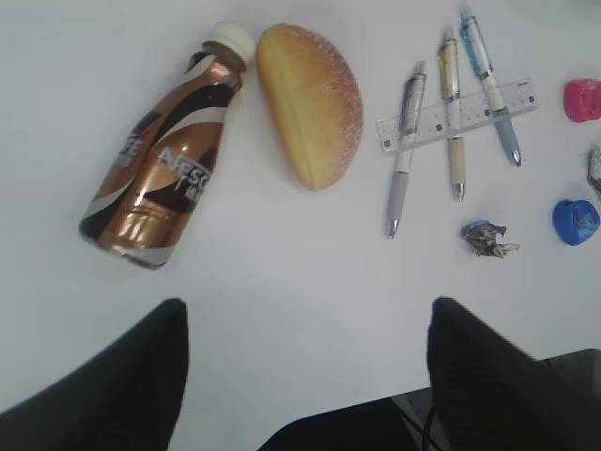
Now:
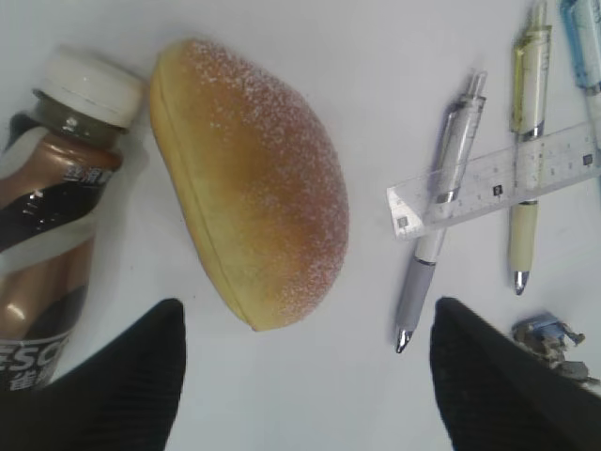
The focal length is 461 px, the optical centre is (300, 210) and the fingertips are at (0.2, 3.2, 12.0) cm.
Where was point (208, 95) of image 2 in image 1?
[295, 41]
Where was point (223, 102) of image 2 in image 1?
[304, 43]
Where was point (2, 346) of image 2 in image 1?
[188, 162]
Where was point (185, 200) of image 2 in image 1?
[279, 99]
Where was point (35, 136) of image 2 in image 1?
[210, 58]
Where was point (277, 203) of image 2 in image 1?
[331, 89]
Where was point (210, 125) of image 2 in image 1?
[297, 53]
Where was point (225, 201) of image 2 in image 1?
[305, 91]
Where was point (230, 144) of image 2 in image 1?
[307, 61]
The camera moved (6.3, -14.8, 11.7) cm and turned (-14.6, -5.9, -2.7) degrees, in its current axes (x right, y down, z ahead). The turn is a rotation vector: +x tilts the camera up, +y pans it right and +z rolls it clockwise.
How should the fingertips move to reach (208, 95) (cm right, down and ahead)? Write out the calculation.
In image 1: (295, 41)
Lens distortion: small
Corrected for the turn = (295, 41) rotated by (14.6, 5.9, 2.7) degrees = (358, -110)
Parallax in y = -110 - 95 = -205 px
Pixels from centre = -110 - 210 = -320 px
Depth = (focal length * move down - pixels from centre * move ahead) / parallax = (461 * (-14.8) - (-320) * 11.7) / (-205) = (-6822.8 - (-3744)) / (-205) = -3078.8 / (-205) = 15.0 cm
Right of the camera = (x - centre x) * depth / focal length = (208 - 300) * 15.0 / 461 = -3.0 cm
Down from the camera = (y - centre y) * depth / focal length = (95 - 210) * 15.0 / 461 = -3.7 cm
From the fingertips = (right, down, depth) - fingertips = (-3.0, -3.7, 15.0) - (0.2, 3.2, 12.0) = (-3.2, -6.9, 3.0) cm
If I closed now, would that point be between the fingertips? no
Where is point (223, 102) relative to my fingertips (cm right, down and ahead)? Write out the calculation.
In image 1: (304, 43)
Lens distortion: small
Corrected for the turn = (304, 43) rotated by (14.6, 5.9, 2.7) degrees = (368, -107)
Parallax in y = -107 - 102 = -209 px
Pixels from centre = -107 - 210 = -317 px
Depth = (focal length * move down - pixels from centre * move ahead) / parallax = (461 * (-14.8) - (-317) * 11.7) / (-209) = (-6822.8 - (-3708.9)) / (-209) = -3113.9 / (-209) = 14.9 cm
Right of the camera = (x - centre x) * depth / focal length = (223 - 300) * 14.9 / 461 = -2.5 cm
Down from the camera = (y - centre y) * depth / focal length = (102 - 210) * 14.9 / 461 = -3.5 cm
From the fingertips = (right, down, depth) - fingertips = (-2.5, -3.5, 14.9) - (0.2, 3.2, 12.0) = (-2.7, -6.7, 2.9) cm
If I closed now, would that point be between the fingertips? no
